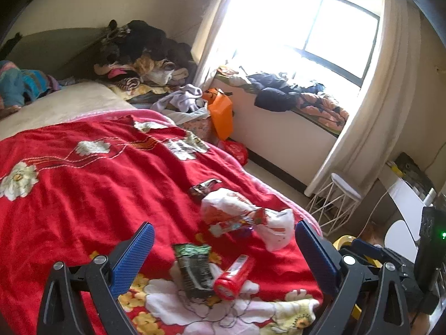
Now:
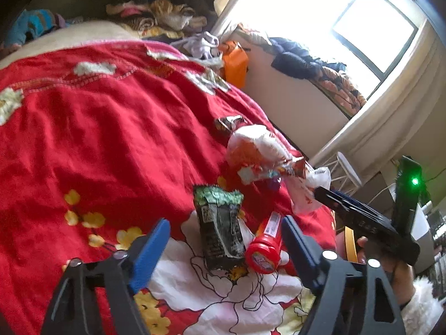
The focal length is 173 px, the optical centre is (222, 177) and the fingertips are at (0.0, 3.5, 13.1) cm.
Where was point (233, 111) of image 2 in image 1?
[209, 173]
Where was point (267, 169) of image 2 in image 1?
[232, 222]
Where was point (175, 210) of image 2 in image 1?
[163, 261]
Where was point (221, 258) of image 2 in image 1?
[193, 290]
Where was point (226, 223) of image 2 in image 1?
[196, 267]
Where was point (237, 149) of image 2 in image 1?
[207, 211]
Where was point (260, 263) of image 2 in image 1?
[224, 292]
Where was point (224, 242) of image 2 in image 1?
[196, 279]
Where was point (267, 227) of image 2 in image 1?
[231, 267]
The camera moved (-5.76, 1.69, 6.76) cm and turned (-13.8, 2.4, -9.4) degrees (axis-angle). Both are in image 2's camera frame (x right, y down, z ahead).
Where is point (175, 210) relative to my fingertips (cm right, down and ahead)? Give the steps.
In image 1: (163, 261)
Lens distortion: too large to triangulate
Depth by eye: about 14.2 cm
Right of the camera: about -4.0 cm
Down from the camera: about 2.8 cm
Offset = (right, down, depth) - fingertips = (-4.0, 2.8, 14.2) - (0.0, 3.5, 13.1) = (-4.0, -0.7, 1.1) cm
Would closing now pinch that exact spot? maybe
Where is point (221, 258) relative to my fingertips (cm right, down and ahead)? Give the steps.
In image 1: (193, 290)
Lens distortion: too large to triangulate
Depth by eye: about 12.6 cm
Right of the camera: about -0.1 cm
Down from the camera: about 6.4 cm
Offset = (right, down, depth) - fingertips = (-0.1, 6.4, 12.6) - (0.0, 3.5, 13.1) = (-0.1, 2.9, -0.5) cm
Would closing now pinch that exact spot? no
